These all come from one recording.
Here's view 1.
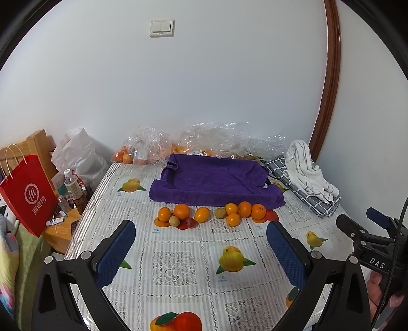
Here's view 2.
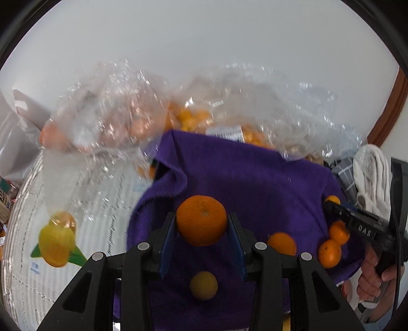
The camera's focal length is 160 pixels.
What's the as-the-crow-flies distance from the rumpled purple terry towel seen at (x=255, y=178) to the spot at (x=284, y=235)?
0.099 m

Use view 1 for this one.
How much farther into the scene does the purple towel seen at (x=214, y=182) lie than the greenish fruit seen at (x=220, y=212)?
0.126 m

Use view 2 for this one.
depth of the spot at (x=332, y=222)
0.186 m

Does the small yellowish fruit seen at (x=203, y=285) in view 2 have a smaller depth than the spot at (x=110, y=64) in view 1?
yep

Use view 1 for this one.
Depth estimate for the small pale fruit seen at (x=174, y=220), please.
0.337 m

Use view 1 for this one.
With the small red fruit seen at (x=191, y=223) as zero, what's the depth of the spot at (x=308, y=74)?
0.159 m

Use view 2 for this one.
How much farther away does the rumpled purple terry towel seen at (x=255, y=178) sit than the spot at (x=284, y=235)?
0.080 m

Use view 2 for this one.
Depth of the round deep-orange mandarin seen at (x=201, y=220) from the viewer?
0.102 m

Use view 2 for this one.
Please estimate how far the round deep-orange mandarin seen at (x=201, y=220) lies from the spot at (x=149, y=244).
0.039 m

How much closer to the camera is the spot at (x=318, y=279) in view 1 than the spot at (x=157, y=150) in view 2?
0.119 m

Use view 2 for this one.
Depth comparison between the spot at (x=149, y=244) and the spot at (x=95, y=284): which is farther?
the spot at (x=149, y=244)

